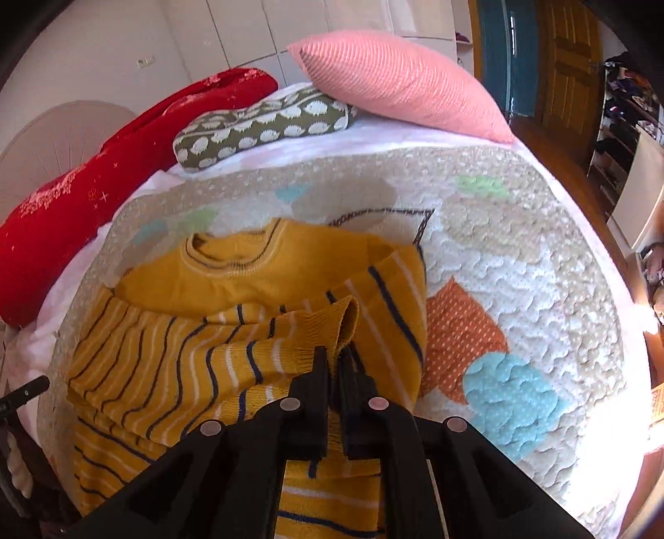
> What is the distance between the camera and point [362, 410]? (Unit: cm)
Close to 8 cm.
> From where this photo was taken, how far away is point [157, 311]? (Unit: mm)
It's roughly 255 mm from the lens.
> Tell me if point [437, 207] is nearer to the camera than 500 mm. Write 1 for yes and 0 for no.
1
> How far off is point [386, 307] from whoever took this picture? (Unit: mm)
It's roughly 180 mm from the lens.
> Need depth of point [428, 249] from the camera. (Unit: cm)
That's 23 cm.
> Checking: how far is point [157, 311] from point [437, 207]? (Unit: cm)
34 cm or so.
